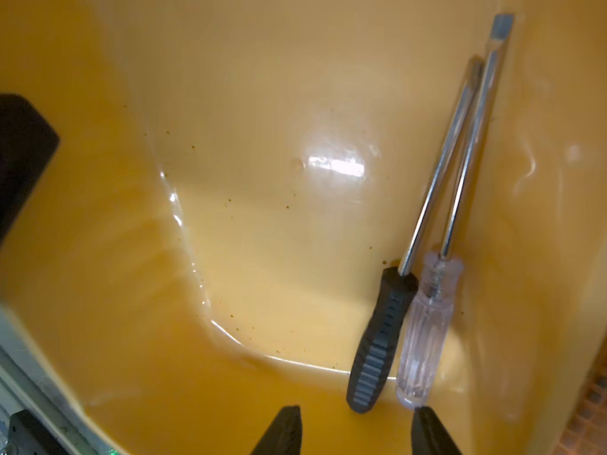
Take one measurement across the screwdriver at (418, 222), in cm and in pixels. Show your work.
True span ~ 13.8 cm
Opposite edges: (356, 411), (474, 57)
Span in pixels = sqrt((474 - 356)**2 + (411 - 57)**2) = 373 px
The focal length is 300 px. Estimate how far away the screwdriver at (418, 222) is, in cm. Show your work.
Depth = focal length * true span / span in pixels = 300 * 13.8 / 373 = 11.1 cm
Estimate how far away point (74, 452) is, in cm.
27.4
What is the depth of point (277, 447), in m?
0.076
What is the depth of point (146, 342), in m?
0.138
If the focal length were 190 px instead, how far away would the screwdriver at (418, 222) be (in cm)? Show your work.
Depth = focal length * true span / span in pixels = 190 * 13.8 / 373 = 7.0 cm
